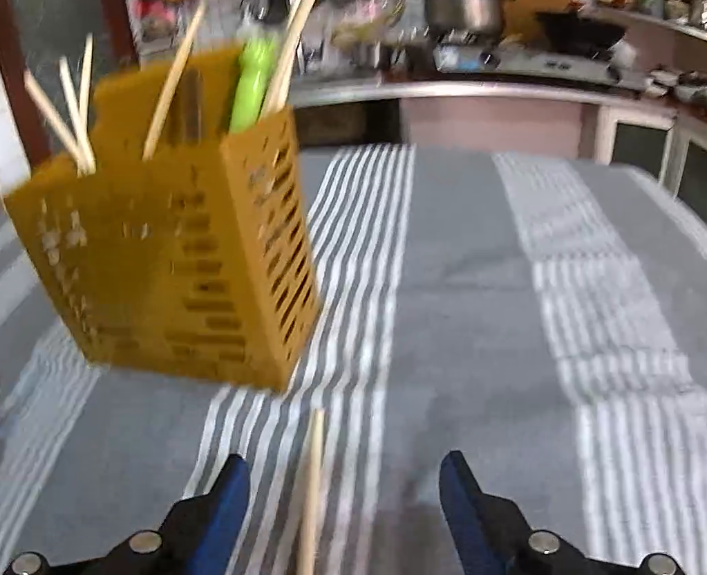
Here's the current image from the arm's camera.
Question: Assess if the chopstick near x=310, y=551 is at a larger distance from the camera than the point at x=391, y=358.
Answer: No.

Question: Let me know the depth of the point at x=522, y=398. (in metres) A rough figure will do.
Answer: Approximately 0.19 metres.

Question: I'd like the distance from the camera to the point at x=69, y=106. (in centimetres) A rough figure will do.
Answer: Approximately 21 centimetres.

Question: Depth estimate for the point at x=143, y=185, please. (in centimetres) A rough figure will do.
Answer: Approximately 15 centimetres.

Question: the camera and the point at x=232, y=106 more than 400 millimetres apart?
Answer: No.

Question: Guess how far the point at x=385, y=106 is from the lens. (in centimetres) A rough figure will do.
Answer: Approximately 102 centimetres.

